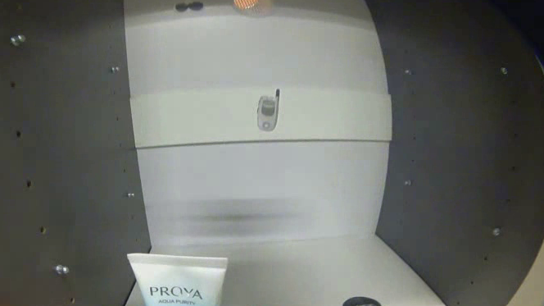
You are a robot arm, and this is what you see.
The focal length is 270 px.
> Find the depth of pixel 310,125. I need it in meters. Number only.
0.343
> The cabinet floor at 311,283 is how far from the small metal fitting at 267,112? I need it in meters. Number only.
0.232
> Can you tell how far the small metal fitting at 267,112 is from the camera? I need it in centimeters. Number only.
33.1
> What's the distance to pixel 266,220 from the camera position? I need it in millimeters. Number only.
351
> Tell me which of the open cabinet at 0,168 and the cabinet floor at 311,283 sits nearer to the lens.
open cabinet
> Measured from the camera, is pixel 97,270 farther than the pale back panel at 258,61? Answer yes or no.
No
